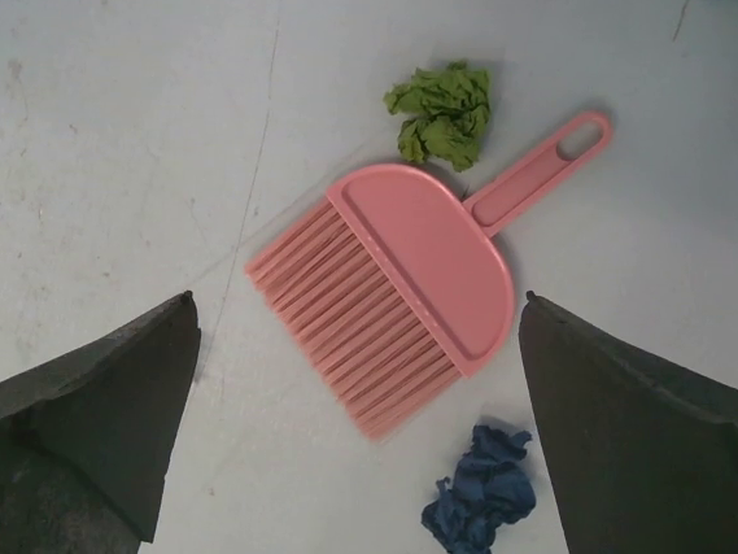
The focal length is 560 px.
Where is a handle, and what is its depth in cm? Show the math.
Position in the image: (540, 171)
Edges: (476, 220), (608, 118)
Apparent size = √((608 − 476)² + (220 − 118)²) = 167 px
Real size ≈ 8.1 cm
Distance from the camera = focal length × real size ÷ apparent size = 560 × 8.1 ÷ 167 = 27.2 cm
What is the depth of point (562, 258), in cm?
28.1
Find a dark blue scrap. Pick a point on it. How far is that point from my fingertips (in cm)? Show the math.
Where the fingertips would meet: at (357, 306), depth ≈ 14.9 cm
Dark blue scrap: at (487, 501), depth ≈ 27.8 cm
Ahead = object depth − fingertip depth = 27.8 − 14.9 = 12.9 cm
Right of the fingertips ≈ 6.3 cm
Down from the fingertips ≈ 11.2 cm
Distance = √(ahead² + right² + down²) = √(12.9² + 6.3² + 11.2²) = 18.2 cm
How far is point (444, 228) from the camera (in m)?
0.288
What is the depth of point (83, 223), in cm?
33.2
